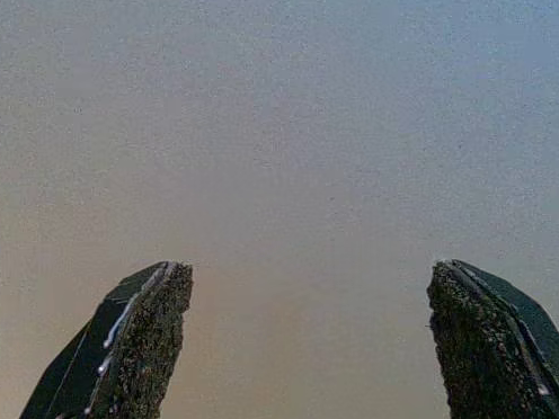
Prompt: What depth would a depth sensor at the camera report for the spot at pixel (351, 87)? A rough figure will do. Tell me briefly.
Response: The z-distance from the camera to the spot at pixel (351, 87) is 23 centimeters.

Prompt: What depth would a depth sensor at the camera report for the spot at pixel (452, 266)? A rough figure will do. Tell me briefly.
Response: The z-distance from the camera to the spot at pixel (452, 266) is 11 centimeters.

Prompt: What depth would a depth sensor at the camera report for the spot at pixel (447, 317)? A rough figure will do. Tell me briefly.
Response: The z-distance from the camera to the spot at pixel (447, 317) is 10 centimeters.

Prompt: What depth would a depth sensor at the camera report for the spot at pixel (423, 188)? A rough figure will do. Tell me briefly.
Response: The z-distance from the camera to the spot at pixel (423, 188) is 26 centimeters.

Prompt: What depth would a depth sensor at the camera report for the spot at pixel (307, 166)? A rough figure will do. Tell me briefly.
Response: The z-distance from the camera to the spot at pixel (307, 166) is 26 centimeters.

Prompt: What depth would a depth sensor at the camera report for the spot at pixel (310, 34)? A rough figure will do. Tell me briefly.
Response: The z-distance from the camera to the spot at pixel (310, 34) is 22 centimeters.

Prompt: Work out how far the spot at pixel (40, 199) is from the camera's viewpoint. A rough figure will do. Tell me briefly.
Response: The spot at pixel (40, 199) lies at roughly 29 centimeters from the camera.

